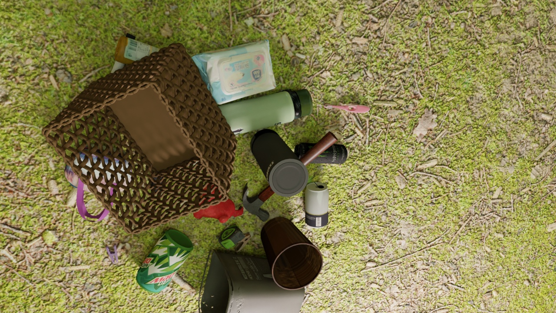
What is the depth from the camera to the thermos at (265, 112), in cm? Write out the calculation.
Edge pixels: (226, 120), (312, 101)
Physical span across the view ~ 20.9 cm
Span in the image = sqrt((312 - 226)**2 + (120 - 101)**2) = 88 px
Focal length ~ 400 px
Depth = focal length * physical span / span in the image = 400 * 20.9 / 88 = 95.0 cm
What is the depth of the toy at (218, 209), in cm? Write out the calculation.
Edge pixels: (193, 215), (243, 209)
Physical span across the view ~ 12.5 cm
Span in the image = sqrt((243 - 193)**2 + (215 - 209)**2) = 50 px
Depth = focal length * physical span / span in the image = 400 * 12.5 / 50 = 100.0 cm
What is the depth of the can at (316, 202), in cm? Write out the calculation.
Edge pixels: (316, 182), (316, 227)
Physical span across the view ~ 12.3 cm
Span in the image = 227 - 182 = 45 px
Depth = focal length * physical span / span in the image = 400 * 12.3 / 45 = 109.3 cm
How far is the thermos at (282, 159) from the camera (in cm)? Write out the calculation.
Edge pixels: (254, 135), (301, 191)
Physical span across the view ~ 16.7 cm
Span in the image = sqrt((301 - 254)**2 + (191 - 135)**2) = 73 px
Depth = focal length * physical span / span in the image = 400 * 16.7 / 73 = 91.5 cm
